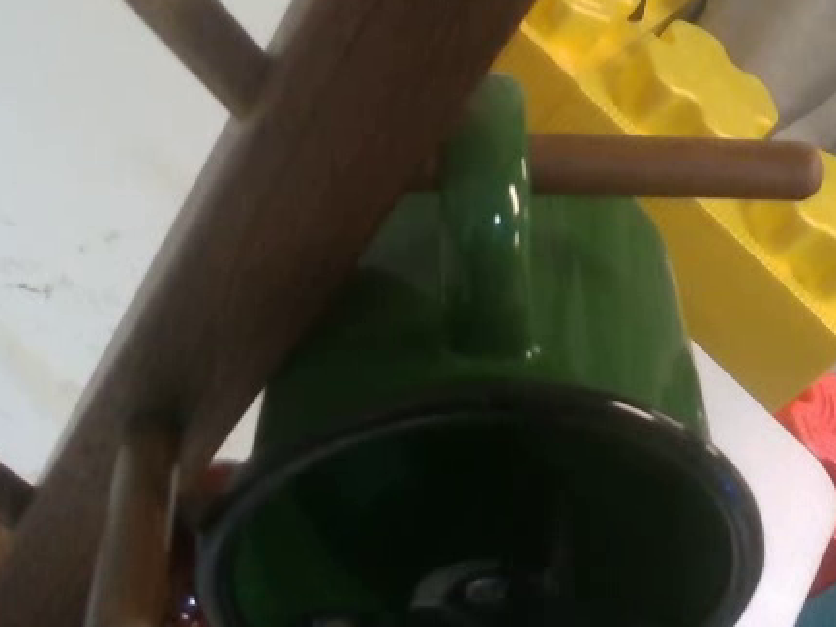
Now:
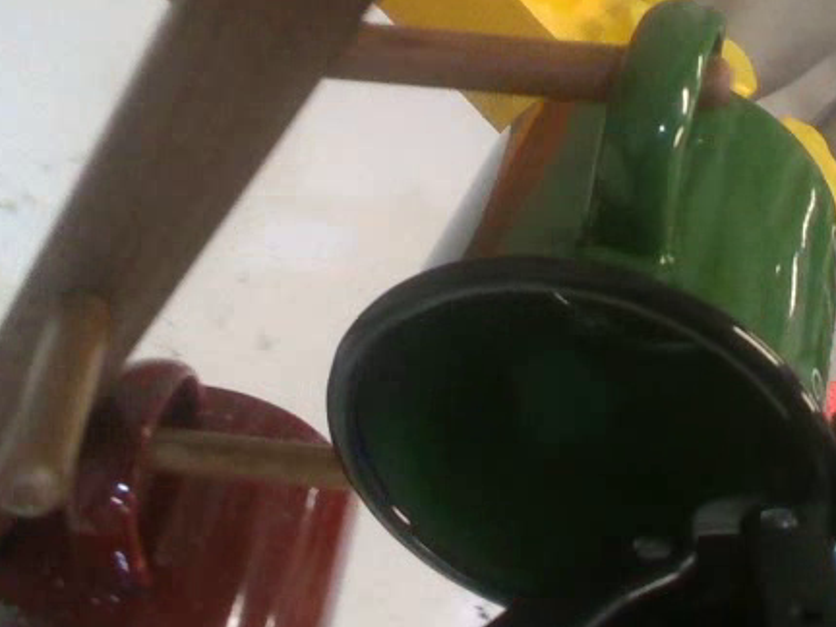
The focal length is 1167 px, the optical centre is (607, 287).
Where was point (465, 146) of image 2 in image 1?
hidden
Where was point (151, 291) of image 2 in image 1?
[221, 411]
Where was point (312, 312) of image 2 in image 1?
hidden
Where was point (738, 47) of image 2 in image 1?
[758, 80]
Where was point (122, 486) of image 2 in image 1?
[191, 601]
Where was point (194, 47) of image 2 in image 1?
[268, 169]
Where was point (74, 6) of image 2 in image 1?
[102, 82]
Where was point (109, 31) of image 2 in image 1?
[138, 106]
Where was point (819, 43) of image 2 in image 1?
out of view
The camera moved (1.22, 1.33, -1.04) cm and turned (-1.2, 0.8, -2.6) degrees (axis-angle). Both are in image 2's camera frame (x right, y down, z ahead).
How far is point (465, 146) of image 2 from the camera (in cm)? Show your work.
In image 1: hidden, so can't triangulate
Depth by eye ~ 64.0 cm
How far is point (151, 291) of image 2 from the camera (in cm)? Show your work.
In image 1: (221, 411)
Lens distortion: small
Without the rotation = (221, 411) rotated by (1.2, -0.8, 2.6) degrees = (199, 369)
Shift in y = 369 - 291 = 78 px
Pixels from centre = 369 - 287 = 82 px
Depth = (focal length * move down - pixels from centre * move ahead) / shift = (1167 * 1.33 - 82 * (-1.04)) / 78 = (1552.11 - (-85.28)) / 78 = 1637.39 / 78 = 21.0 cm
